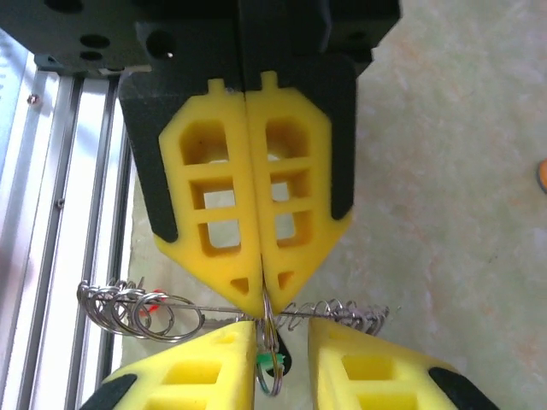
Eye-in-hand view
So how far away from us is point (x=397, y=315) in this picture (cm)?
28.7 centimeters

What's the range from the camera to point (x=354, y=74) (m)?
0.075 meters

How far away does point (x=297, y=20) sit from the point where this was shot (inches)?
2.7 inches

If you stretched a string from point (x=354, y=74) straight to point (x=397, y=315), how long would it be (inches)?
10.3 inches

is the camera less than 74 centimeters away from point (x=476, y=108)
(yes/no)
yes

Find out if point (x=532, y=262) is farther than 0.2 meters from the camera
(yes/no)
yes

